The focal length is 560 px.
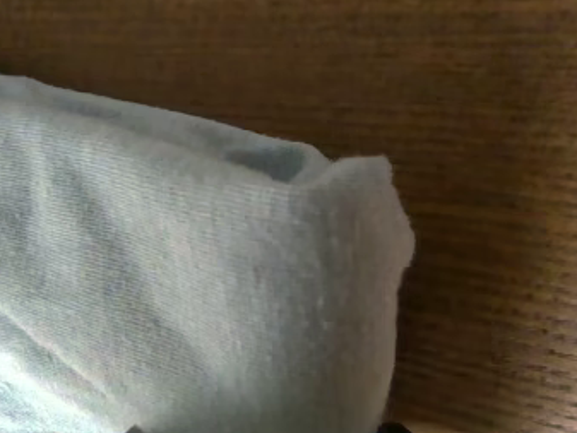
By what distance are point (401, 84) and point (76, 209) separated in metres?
0.06

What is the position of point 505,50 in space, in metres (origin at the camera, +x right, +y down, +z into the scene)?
(0.033, -0.025, 0.088)

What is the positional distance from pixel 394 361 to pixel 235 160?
4.8 centimetres

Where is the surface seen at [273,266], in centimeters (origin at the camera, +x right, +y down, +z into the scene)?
(-0.2, 0.7, 8.3)

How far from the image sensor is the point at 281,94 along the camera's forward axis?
0.10 metres

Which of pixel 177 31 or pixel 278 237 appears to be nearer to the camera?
pixel 278 237

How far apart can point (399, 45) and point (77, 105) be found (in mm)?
66

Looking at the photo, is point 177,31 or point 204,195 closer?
point 204,195

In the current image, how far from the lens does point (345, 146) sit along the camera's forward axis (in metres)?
0.10

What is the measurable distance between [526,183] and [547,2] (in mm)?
27

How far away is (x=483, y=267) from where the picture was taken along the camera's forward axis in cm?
9.4

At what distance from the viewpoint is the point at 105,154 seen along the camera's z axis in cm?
9.6

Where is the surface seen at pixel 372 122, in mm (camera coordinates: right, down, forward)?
(14, -16, 98)

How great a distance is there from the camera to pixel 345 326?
0.276ft

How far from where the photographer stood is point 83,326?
0.337 ft

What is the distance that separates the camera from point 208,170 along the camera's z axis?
88mm

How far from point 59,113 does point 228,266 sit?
0.156 ft

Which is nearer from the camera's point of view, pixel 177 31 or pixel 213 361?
pixel 213 361

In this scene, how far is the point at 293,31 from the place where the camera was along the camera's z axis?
10.1 centimetres

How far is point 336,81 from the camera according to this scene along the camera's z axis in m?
0.10
